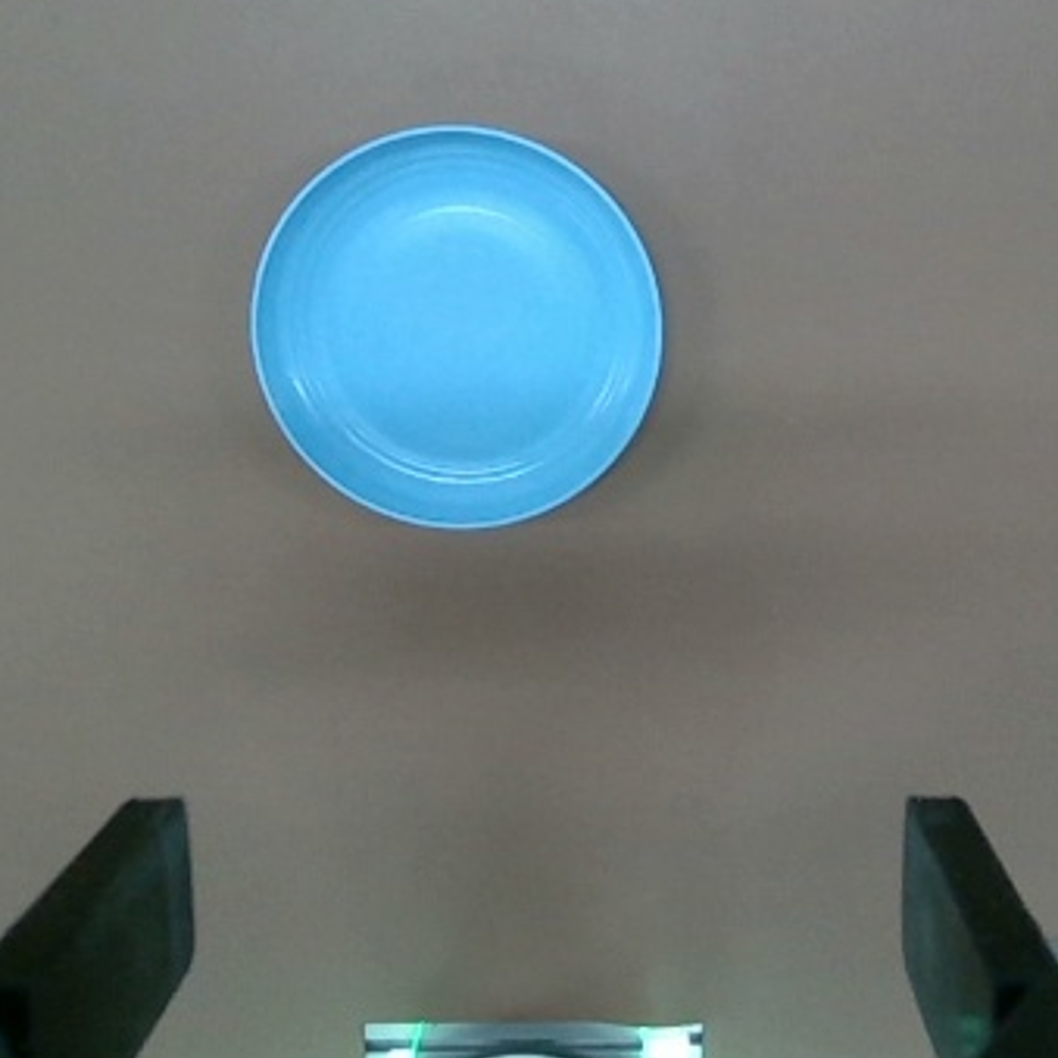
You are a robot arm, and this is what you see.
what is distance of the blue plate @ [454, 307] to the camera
Roughly 60.2 centimetres

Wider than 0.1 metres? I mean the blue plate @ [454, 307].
Yes

